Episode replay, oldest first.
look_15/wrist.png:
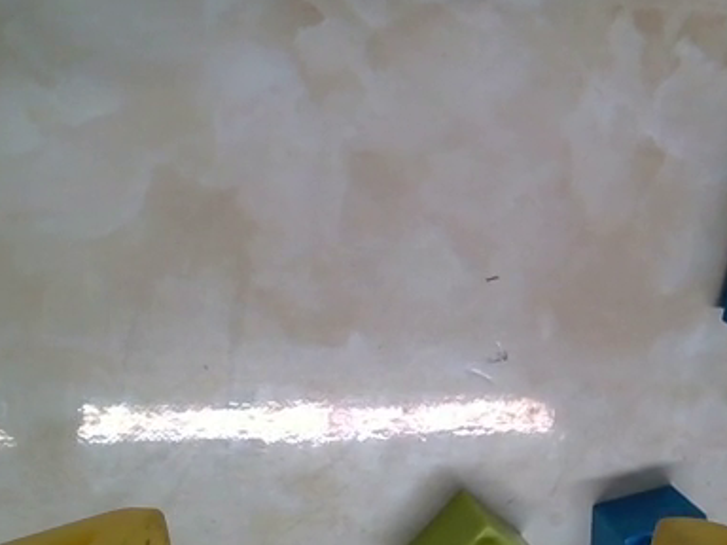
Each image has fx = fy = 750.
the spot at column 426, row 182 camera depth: 19.5 cm
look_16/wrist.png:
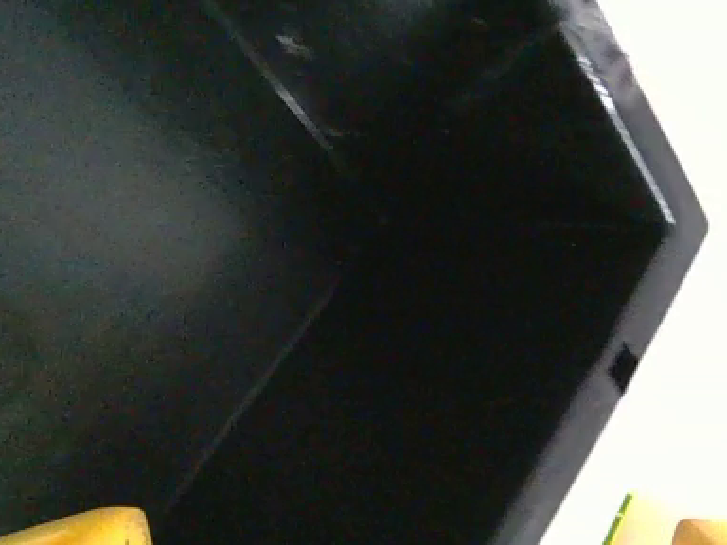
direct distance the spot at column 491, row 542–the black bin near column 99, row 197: 9.5 cm
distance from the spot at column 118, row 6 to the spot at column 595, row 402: 11.3 cm
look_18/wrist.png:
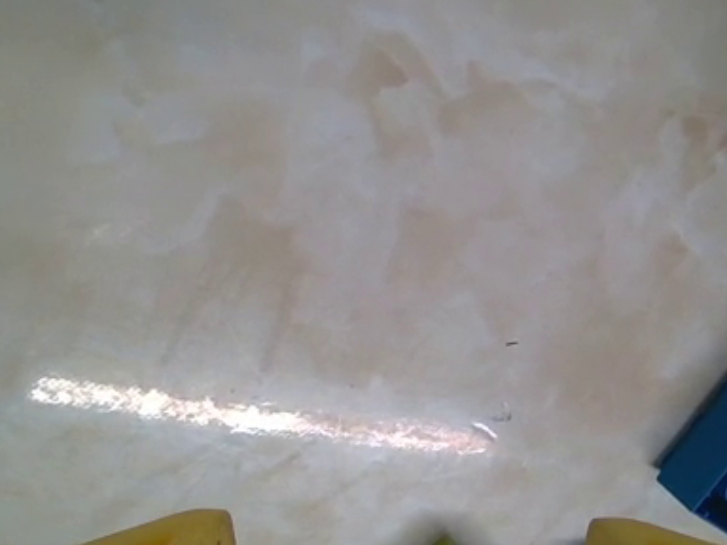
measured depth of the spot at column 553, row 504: 24.5 cm
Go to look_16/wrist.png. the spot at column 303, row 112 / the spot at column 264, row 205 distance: 2.3 cm
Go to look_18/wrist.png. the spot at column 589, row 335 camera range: 22.5 cm
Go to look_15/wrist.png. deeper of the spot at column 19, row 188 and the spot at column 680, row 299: The spot at column 680, row 299
